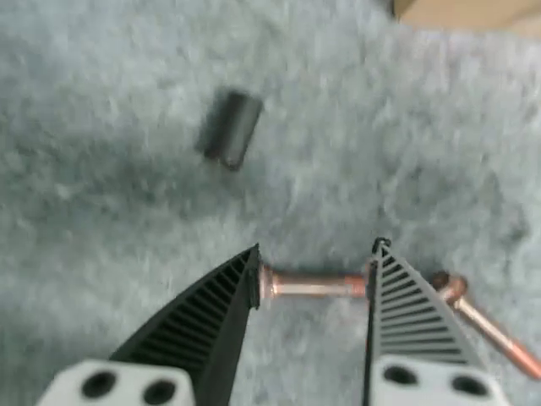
Input: farther from camera: the grey carpet at (102, 212) or point (532, 239)? Reply in plain English.
Output: Point (532, 239), it's more distant.
Input: Tell me the distance from the viewpoint to point (455, 222). Report lengths in inches. Reply in plain English.
Output: 8 inches.
Input: Measure how far the grey carpet at (102, 212) and the copper bolt at (313, 285) are from each other. Report lengths in inches. Reply in plain English.
Output: ~4 inches
Input: I'd like the distance from the camera to the copper bolt at (313, 285). Report lengths in inches. Reply in plain English.
Output: That's 7 inches.
Input: Let me know the depth of point (417, 169). Report lengths in inches. Reply in plain English.
Output: I'd say 8 inches.
Input: From point (232, 215), how far is point (417, 169) in inches? Reply in plain English.
Output: About 4 inches, straight-line.
Input: Depth reading at point (232, 215) in inches? Reply in plain English.
Output: Somewhere near 7 inches.
